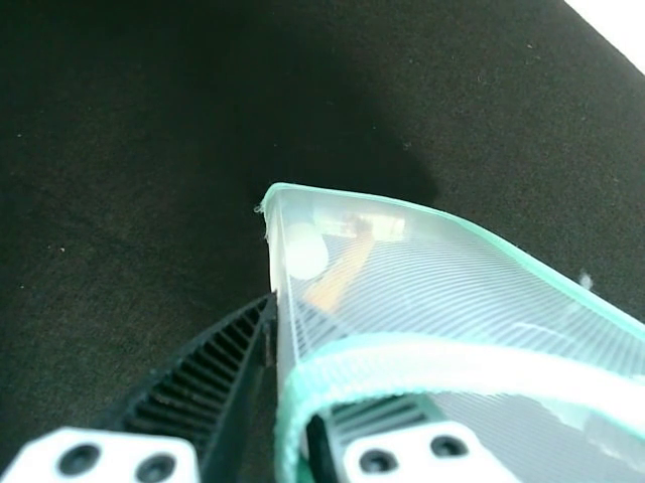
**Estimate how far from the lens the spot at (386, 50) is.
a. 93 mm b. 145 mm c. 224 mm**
c

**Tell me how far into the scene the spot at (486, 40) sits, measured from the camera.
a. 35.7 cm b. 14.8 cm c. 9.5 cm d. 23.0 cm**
d

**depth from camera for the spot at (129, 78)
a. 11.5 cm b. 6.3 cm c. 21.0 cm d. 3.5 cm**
c

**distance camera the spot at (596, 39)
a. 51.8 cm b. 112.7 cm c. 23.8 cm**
c

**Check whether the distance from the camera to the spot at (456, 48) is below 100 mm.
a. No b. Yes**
a

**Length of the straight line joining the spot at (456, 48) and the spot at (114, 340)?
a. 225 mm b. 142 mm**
a

